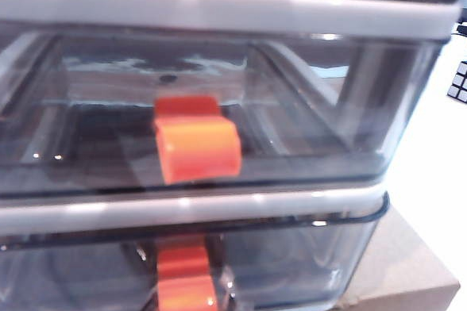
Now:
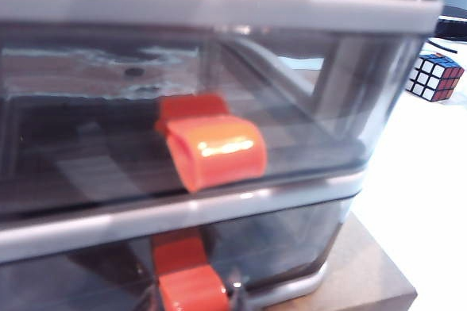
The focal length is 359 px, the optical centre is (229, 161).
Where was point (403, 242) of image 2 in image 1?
[448, 247]
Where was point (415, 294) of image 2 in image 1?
[458, 286]
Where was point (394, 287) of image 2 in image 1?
[437, 278]
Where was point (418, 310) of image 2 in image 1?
out of view
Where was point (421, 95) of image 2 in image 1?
out of view
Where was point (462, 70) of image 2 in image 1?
out of view
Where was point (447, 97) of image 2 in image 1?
out of view
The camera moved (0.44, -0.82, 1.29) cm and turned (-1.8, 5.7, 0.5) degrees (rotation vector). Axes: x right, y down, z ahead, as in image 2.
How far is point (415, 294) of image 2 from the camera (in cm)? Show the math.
In image 1: (458, 286)
Lens distortion: small
Corrected for the turn = (458, 286) rotated by (1.8, -5.7, -0.5) degrees = (410, 265)
Disparity in y = 265 - 294 = -29 px
Pixels from centre = 265 - 161 = 104 px
Depth = (focal length * move down - pixels from centre * move ahead) / disparity = (359 * (-0.82) - 104 * 1.29) / (-29) = (-294.38 - 134.16) / (-29) = -428.54 / (-29) = 14.8 cm
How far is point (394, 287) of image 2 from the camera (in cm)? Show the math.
In image 1: (437, 278)
Lens distortion: small
Corrected for the turn = (437, 278) rotated by (1.8, -5.7, -0.5) degrees = (391, 259)
Disparity in y = 259 - 287 = -28 px
Pixels from centre = 259 - 161 = 98 px
Depth = (focal length * move down - pixels from centre * move ahead) / disparity = (359 * (-0.82) - 98 * 1.29) / (-28) = (-294.38 - 126.42) / (-28) = -420.8 / (-28) = 15.0 cm
